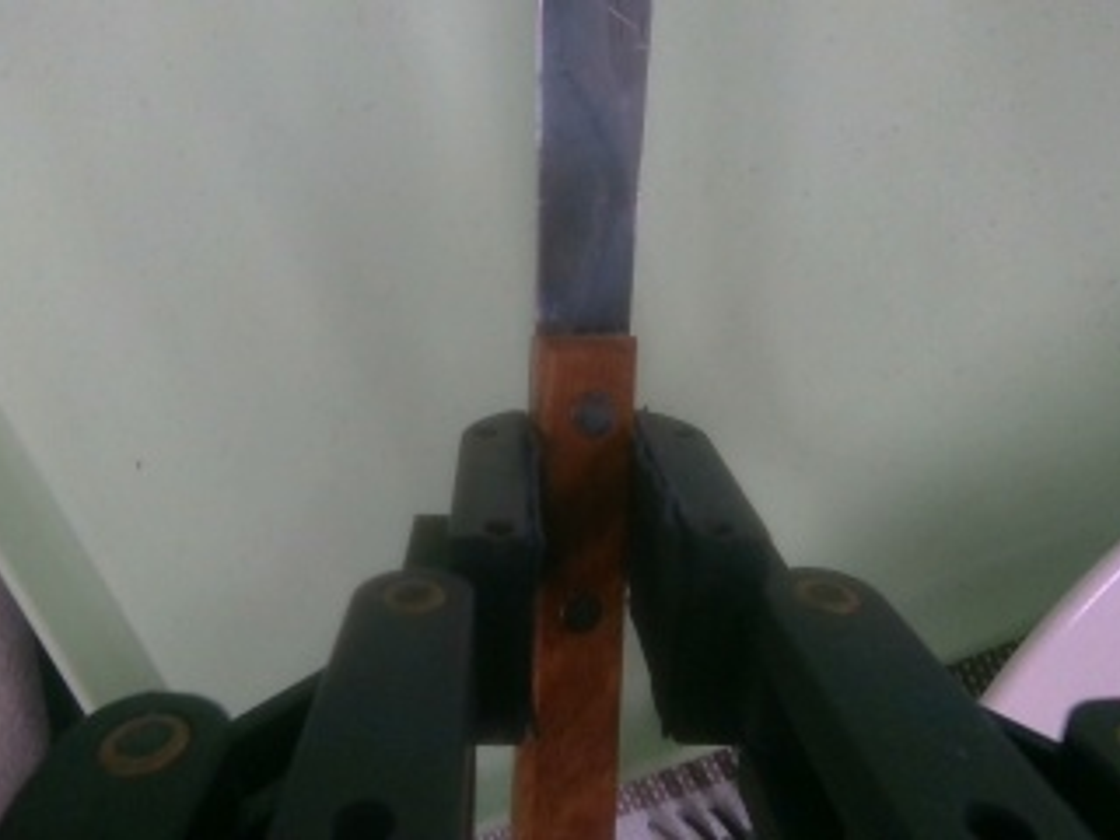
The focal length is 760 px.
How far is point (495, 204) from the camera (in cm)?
13.5
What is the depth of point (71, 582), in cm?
15.4
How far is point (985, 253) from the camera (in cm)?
12.6
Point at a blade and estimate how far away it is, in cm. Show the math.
Location: (575, 302)
Edges: (540, 166), (638, 166)
Size in pixels = 638 - 540 = 98 px
Real size ~ 1.1 cm
Distance from the camera = focal length * real size / size in pixels = 760 * 1.1 / 98 = 8.5 cm
